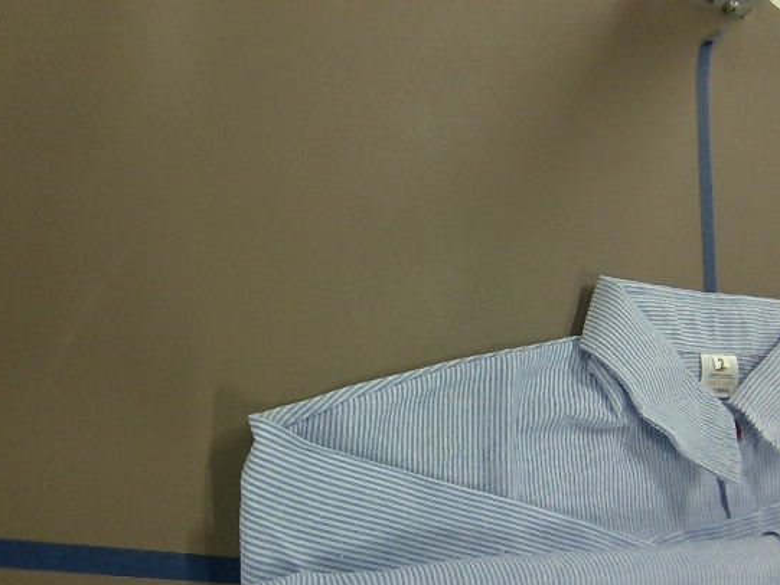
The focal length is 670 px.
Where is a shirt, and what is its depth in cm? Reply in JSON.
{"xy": [590, 447], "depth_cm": 33.3}
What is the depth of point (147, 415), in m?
0.263
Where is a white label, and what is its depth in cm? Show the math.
Pixel: (718, 366)
Endpoints: (720, 355), (720, 398)
Apparent size = 398 − 355 = 43 px
Physical size ≈ 2.5 cm
Depth = focal length × physical size / apparent size = 670 × 2.5 / 43 = 39.0 cm
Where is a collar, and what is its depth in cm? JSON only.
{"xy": [637, 323], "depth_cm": 34.9}
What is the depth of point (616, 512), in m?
0.329
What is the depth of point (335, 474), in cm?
27.5
